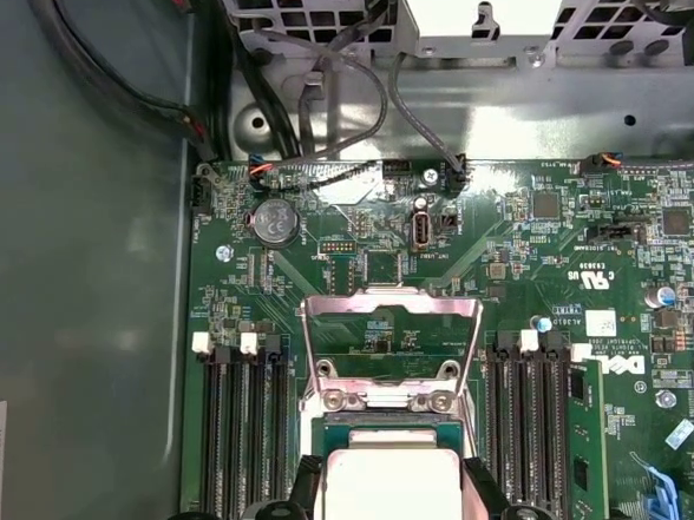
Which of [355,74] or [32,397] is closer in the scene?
[32,397]

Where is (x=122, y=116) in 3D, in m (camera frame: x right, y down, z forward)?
(-0.079, -0.050, 0.165)

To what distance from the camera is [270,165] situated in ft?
0.655

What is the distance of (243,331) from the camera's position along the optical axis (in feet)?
0.686

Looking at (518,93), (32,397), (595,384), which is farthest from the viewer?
(518,93)

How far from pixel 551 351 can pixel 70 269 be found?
0.575ft

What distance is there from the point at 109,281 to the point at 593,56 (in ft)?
0.797

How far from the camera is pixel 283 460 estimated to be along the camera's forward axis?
7.85 inches

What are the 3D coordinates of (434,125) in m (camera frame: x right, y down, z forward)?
(0.043, -0.066, 0.231)

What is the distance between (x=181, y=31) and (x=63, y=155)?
0.108 m

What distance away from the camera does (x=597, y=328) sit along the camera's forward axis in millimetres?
200

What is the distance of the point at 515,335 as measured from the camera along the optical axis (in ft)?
0.626

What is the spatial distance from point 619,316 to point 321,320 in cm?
13.1

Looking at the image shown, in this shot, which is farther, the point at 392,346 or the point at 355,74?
the point at 355,74

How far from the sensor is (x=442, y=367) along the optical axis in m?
0.202

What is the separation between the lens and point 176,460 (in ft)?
0.662

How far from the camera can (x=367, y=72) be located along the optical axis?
0.690ft

